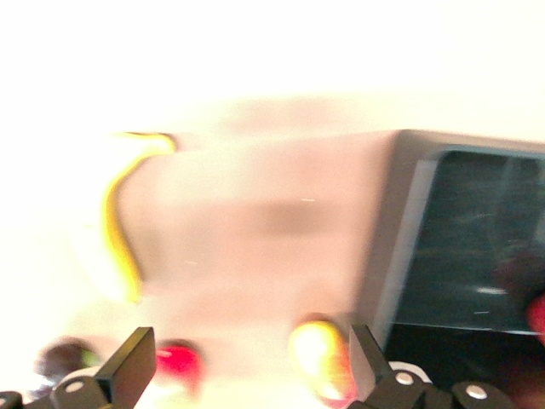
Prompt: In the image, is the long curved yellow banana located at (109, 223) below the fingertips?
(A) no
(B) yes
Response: A

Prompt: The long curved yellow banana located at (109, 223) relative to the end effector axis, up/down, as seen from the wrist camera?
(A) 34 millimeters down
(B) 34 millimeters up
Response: B

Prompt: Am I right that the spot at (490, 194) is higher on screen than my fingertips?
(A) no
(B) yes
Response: B

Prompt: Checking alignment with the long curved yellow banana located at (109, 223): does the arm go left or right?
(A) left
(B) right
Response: A

